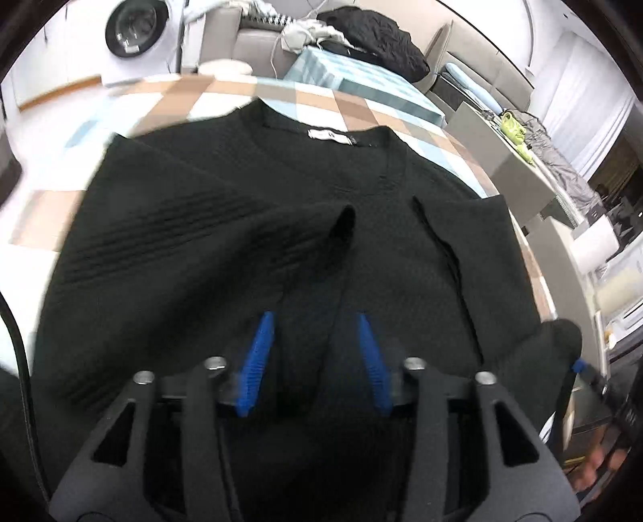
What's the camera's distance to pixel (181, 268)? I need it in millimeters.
119
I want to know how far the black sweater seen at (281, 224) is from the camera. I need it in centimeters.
14.5
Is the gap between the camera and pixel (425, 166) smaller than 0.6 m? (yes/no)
Yes
